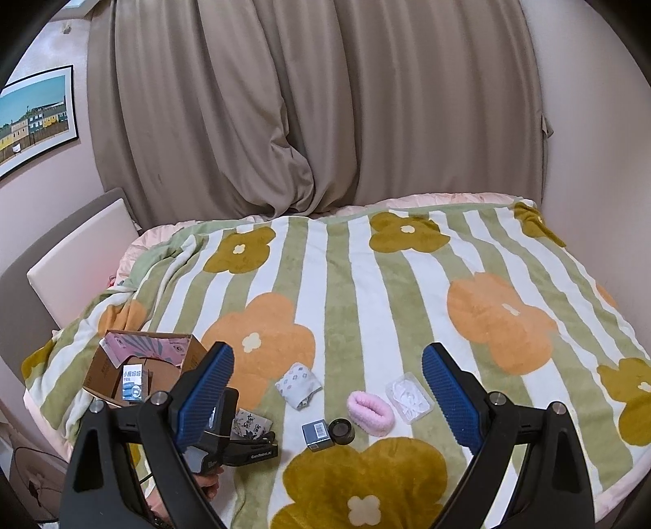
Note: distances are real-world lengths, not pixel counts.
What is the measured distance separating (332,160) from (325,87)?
0.284m

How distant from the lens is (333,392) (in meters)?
0.395

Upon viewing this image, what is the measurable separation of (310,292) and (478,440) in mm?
550

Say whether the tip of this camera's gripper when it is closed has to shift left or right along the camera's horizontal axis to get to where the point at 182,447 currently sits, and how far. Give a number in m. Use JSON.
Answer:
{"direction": "left", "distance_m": 0.051}

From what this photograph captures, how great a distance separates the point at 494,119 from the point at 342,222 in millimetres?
834

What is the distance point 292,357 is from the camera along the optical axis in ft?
1.507

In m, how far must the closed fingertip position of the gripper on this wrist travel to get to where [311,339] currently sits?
0.366

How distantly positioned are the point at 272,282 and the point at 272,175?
1.593 feet

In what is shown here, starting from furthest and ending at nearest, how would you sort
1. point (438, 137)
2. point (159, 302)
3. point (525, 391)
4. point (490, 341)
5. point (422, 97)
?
point (438, 137)
point (422, 97)
point (159, 302)
point (490, 341)
point (525, 391)

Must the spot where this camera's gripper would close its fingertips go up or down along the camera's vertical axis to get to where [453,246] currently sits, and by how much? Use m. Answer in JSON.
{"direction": "up", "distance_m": 0.117}

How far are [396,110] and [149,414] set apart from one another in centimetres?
108.8

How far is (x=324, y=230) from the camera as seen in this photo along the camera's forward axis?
84.0cm

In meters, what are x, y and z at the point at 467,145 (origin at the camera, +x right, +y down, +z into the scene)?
(0.598, -0.554, 0.821)

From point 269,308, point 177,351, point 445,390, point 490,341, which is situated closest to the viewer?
point 445,390

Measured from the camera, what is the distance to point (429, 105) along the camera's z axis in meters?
0.755

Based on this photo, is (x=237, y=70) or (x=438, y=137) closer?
(x=237, y=70)

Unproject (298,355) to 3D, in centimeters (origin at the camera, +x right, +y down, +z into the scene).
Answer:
(-5.2, 15.2, 46.1)

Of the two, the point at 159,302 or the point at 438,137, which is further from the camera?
the point at 438,137

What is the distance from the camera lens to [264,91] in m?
0.703

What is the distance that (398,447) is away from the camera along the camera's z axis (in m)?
0.288

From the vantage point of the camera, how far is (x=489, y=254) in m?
0.548

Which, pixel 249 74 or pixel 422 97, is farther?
pixel 422 97

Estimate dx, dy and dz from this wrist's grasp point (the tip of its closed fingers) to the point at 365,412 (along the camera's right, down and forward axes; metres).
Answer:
(0.057, 0.158, 0.188)

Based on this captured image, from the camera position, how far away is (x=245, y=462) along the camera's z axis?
0.772 ft

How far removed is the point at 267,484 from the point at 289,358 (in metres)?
0.246

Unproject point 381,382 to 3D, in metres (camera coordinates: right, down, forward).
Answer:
(0.096, 0.181, 0.392)

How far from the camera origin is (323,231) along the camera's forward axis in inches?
33.09
